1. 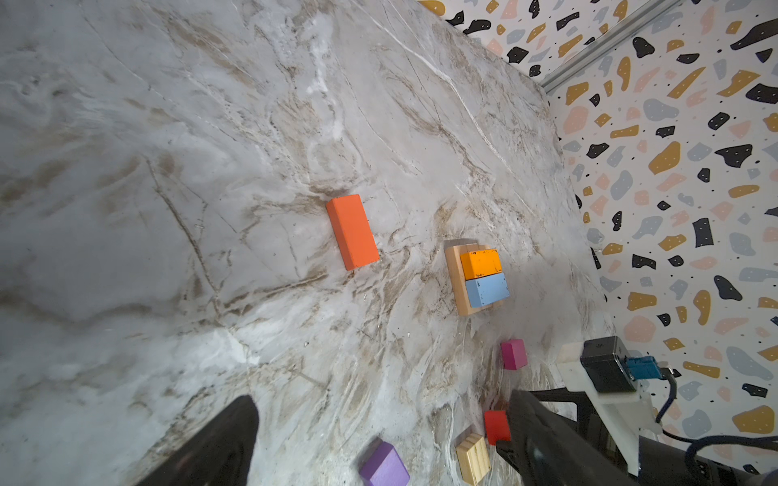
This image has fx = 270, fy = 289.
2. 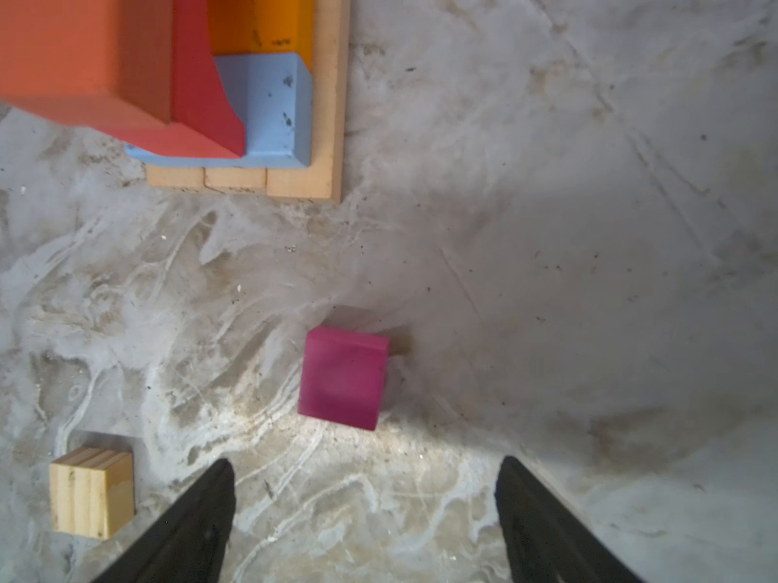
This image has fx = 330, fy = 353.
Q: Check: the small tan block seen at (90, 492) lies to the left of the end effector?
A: yes
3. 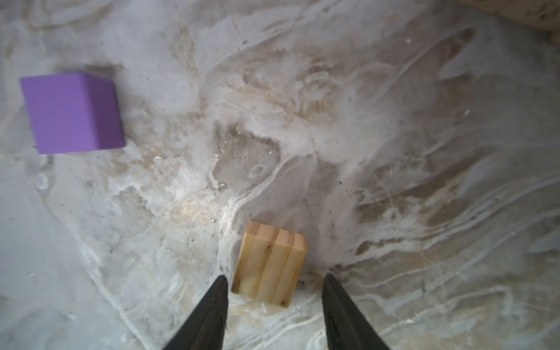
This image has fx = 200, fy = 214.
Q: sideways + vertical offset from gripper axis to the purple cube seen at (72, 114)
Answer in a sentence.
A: I'd say 83 millimeters left and 71 millimeters up.
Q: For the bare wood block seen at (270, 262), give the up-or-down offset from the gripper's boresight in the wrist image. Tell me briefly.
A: Approximately 13 millimeters up.
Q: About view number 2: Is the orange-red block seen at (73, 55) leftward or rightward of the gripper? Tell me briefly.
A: Left!
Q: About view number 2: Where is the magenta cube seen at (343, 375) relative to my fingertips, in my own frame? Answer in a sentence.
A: You'd move 7 millimeters left, 9 millimeters up and 30 millimeters forward.
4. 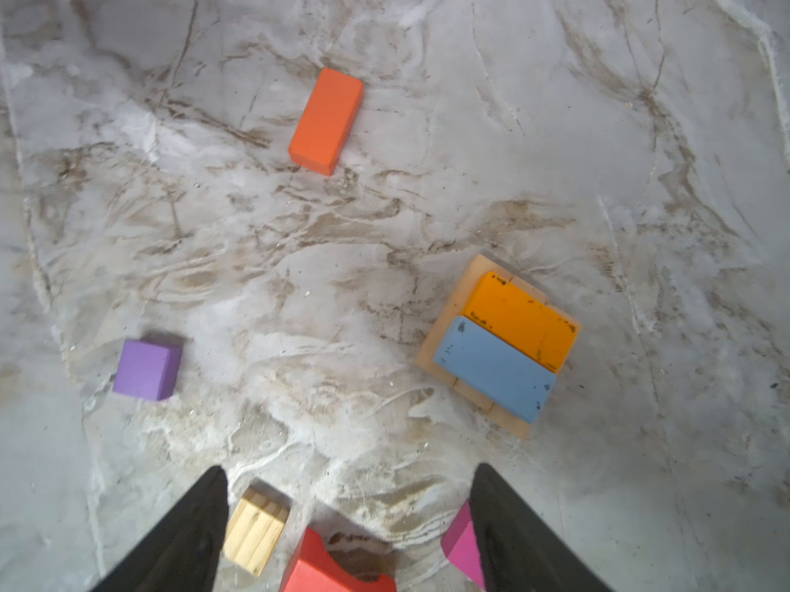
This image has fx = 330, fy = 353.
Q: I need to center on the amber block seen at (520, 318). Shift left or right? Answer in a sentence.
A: I'd say right.
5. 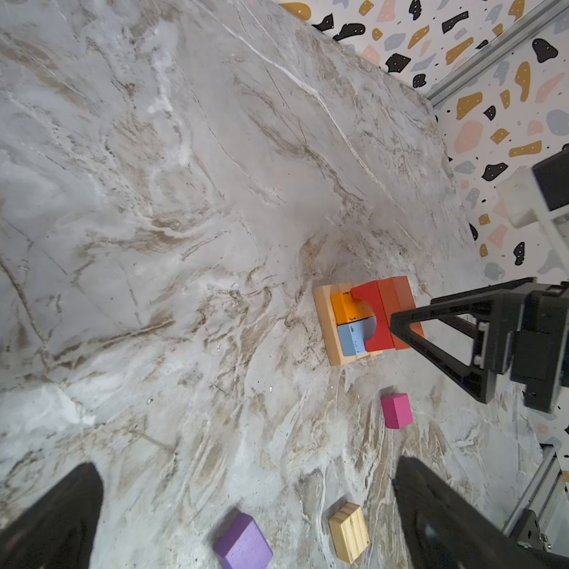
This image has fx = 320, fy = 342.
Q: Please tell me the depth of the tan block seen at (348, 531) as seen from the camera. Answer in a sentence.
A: The camera is 269 millimeters from the tan block seen at (348, 531).
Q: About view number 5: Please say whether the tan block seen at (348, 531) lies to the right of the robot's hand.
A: yes
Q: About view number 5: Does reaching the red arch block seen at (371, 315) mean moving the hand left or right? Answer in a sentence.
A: The answer is right.
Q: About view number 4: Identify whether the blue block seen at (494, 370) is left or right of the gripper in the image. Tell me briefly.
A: Hmm, right.
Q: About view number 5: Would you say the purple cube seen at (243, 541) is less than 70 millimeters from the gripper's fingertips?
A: no
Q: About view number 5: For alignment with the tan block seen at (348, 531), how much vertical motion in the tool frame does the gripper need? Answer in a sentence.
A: Offset is 197 millimeters down.
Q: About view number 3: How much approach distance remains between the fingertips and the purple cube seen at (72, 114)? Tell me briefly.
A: Roughly 23 millimeters ahead of the tips.
